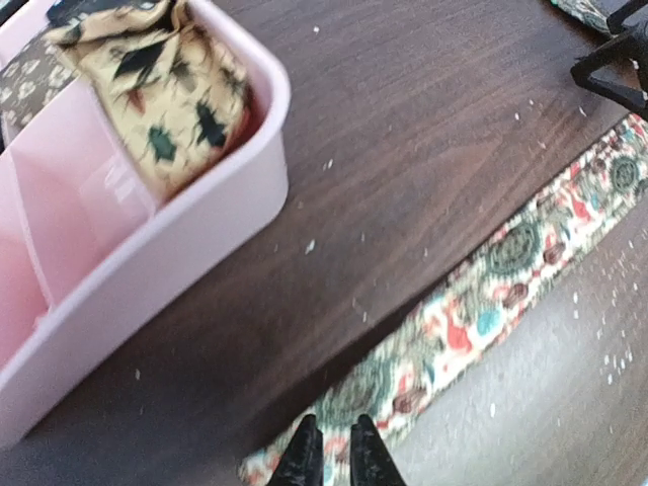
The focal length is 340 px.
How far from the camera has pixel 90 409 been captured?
157 millimetres

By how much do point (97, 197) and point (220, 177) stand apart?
0.118 m

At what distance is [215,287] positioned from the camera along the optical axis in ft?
0.562

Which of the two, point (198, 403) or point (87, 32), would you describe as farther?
point (198, 403)

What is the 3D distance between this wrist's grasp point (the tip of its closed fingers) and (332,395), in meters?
0.057

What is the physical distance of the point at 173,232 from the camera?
3.97 inches

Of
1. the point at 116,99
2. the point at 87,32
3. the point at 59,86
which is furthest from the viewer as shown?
the point at 59,86

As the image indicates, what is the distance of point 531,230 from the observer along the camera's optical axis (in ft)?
0.553

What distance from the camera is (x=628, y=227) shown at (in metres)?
0.174

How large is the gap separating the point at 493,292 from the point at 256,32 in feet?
0.758

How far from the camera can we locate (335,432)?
14.4 cm

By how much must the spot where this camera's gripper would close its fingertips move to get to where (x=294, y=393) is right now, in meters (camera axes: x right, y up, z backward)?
(-0.020, -0.017, -0.067)

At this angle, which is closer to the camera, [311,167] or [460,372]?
[460,372]

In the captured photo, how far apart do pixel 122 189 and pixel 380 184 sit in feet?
0.464

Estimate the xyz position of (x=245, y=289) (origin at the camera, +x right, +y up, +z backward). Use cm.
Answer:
(-4.5, -1.8, -17.1)

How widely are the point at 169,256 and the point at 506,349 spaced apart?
0.168 m

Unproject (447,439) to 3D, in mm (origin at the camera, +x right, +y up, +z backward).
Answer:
(59, -97, -152)

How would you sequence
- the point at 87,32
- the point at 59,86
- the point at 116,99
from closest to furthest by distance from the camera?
1. the point at 87,32
2. the point at 116,99
3. the point at 59,86

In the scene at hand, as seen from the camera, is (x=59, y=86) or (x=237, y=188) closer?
(x=237, y=188)

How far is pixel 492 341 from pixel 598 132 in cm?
18.3

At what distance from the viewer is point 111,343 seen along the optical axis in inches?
5.78

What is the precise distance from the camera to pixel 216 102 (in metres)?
0.125

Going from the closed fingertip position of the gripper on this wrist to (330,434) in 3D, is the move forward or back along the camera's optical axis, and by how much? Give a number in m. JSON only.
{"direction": "forward", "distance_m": 0.050}

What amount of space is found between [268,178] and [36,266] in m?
0.108

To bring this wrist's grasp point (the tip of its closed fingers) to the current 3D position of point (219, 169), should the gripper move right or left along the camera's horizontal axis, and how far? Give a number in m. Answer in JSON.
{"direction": "left", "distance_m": 0.034}

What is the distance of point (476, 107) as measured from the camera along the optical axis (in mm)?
192

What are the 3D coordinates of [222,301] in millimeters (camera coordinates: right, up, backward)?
(-57, -25, -170)
